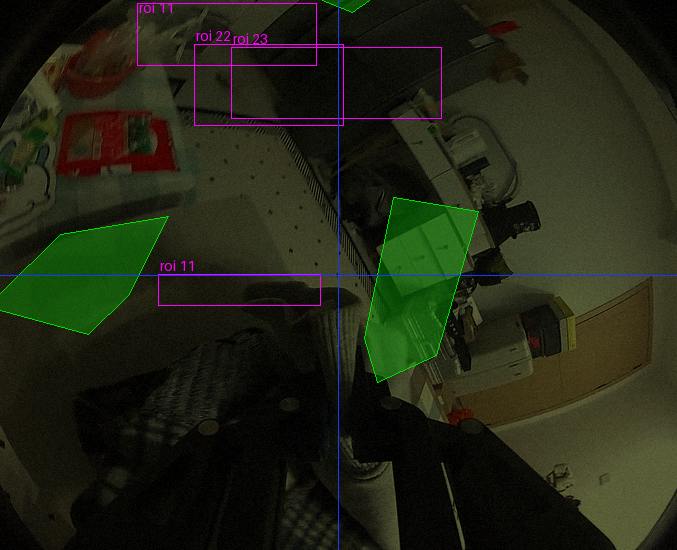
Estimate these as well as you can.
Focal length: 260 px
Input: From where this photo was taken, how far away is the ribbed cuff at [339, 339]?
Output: roughly 0.09 meters
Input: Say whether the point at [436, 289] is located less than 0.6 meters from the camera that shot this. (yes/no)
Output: no
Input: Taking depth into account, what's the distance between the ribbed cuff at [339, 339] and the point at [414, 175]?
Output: roughly 1.71 meters
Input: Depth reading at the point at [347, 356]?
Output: roughly 0.09 meters
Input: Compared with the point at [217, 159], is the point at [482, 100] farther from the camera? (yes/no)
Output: yes
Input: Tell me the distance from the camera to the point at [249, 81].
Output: roughly 1.30 meters
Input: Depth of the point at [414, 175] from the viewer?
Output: roughly 1.54 meters
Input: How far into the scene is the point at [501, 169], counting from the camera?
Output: roughly 1.26 meters
